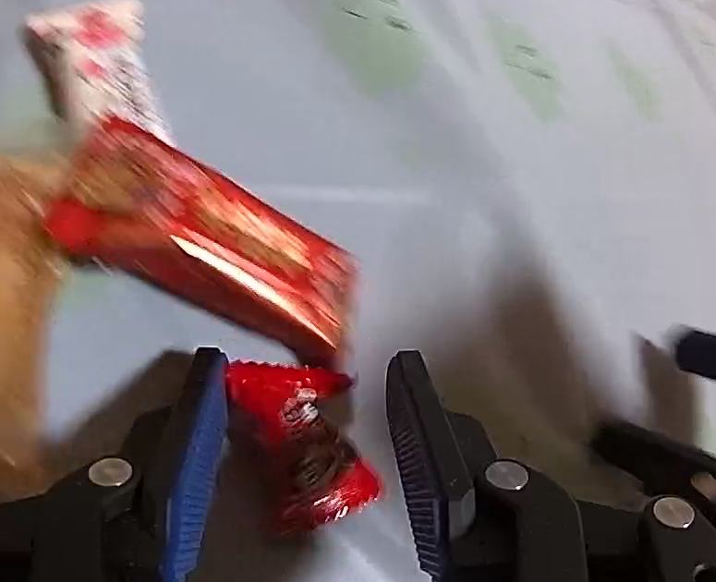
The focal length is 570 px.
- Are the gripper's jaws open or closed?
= The gripper's jaws are open.
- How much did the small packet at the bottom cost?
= Can't tell from the photo
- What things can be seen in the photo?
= Two red packets, a white and red packet, a brown object, black gripper parts, a pale surface
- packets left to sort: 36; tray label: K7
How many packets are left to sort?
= 36 packets
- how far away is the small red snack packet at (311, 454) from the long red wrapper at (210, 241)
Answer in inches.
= 1.9
